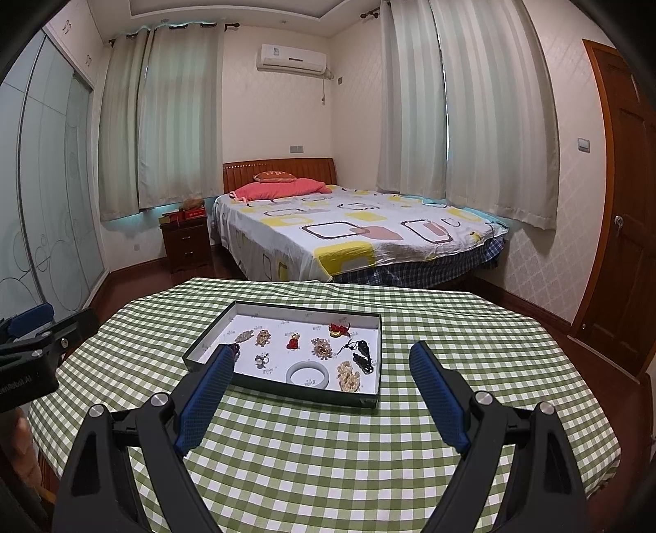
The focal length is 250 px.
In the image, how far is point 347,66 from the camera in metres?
2.139

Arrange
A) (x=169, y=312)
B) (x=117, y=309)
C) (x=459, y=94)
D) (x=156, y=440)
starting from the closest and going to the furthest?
1. (x=156, y=440)
2. (x=169, y=312)
3. (x=459, y=94)
4. (x=117, y=309)

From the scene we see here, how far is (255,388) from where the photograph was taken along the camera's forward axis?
0.360 m

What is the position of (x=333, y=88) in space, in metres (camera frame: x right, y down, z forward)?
(0.176, -2.417, 2.466)

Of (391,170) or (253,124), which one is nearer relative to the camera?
(391,170)

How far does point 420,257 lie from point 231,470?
95.4 centimetres

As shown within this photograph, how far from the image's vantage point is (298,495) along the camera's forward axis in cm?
21.0

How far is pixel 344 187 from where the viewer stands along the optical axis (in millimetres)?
2834

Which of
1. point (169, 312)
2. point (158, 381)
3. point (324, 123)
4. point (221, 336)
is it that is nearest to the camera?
point (158, 381)

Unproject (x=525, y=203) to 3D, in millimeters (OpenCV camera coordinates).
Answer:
(1297, -491, 1130)

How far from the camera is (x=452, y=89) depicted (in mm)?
1247

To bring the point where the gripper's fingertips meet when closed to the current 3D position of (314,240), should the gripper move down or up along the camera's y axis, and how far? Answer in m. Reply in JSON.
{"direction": "up", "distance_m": 0.175}

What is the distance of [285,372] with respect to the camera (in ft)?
1.321

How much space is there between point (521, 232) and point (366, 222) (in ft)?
3.723

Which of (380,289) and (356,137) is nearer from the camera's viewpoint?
(380,289)

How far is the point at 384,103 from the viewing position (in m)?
1.801

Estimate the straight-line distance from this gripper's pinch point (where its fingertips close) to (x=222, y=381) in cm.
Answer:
5.4

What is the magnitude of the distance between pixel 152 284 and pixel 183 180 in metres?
1.061

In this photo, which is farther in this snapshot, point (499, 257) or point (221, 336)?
point (499, 257)

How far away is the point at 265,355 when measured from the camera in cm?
44.0

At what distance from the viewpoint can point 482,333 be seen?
0.467 metres

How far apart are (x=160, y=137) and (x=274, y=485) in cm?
267.9

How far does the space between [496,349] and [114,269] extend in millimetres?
3050

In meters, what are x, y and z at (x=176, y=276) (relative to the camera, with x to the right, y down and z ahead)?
(-1.316, -0.045, 2.038)

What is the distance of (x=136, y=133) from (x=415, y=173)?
2608mm

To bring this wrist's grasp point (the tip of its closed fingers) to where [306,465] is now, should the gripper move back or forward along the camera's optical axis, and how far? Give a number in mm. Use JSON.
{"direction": "forward", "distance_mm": 120}

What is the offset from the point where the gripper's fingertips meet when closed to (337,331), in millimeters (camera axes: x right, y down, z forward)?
(34, 64, 370)
